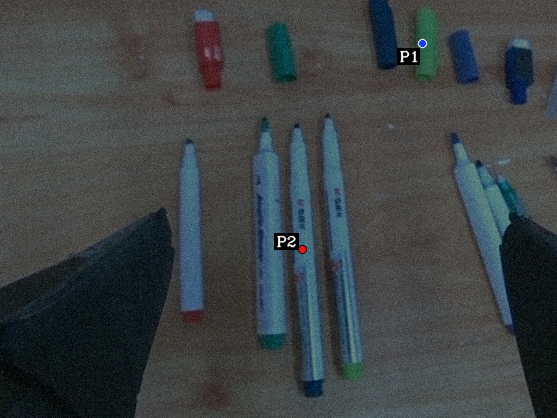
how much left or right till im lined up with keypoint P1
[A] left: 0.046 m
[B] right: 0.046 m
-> [B] right: 0.046 m
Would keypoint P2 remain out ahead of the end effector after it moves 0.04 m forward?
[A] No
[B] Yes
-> [B] Yes
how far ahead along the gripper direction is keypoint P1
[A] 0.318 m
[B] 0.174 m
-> [B] 0.174 m
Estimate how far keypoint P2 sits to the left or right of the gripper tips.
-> left: 0.018 m
